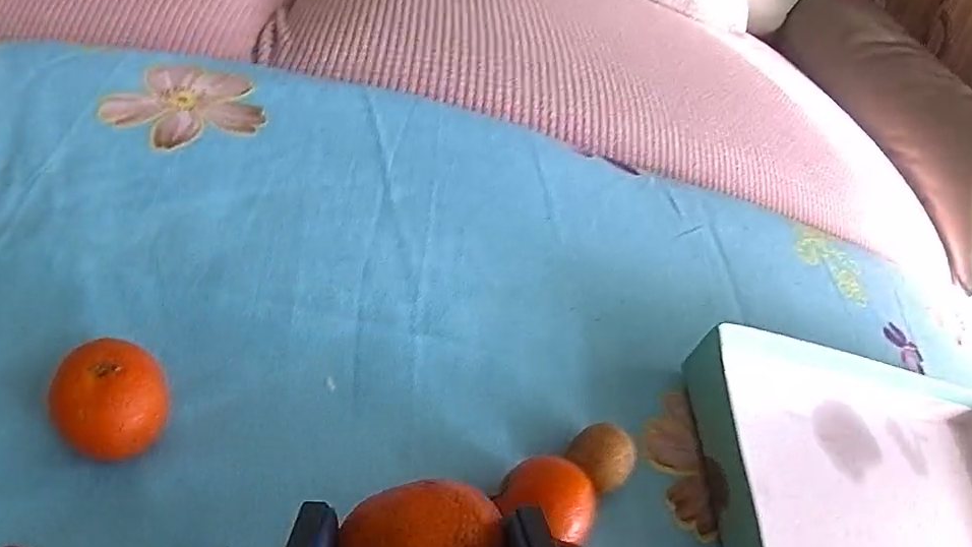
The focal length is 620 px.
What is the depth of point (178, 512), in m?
0.179
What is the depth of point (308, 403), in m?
0.215
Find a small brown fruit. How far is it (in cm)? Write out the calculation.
Position in the image: (604, 448)
Opposite edges: (583, 430), (627, 479)
Size in the image = √((627 - 583)² + (479 - 430)²) = 66 px
Physical size ≈ 2.4 cm
Distance from the camera = focal length · physical size / size in the image = 620 · 2.4 / 66 = 22.5 cm
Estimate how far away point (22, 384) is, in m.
0.185
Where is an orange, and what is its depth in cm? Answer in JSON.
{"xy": [107, 393], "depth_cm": 16.9}
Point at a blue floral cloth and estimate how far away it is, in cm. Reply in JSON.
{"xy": [502, 311], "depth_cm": 26.5}
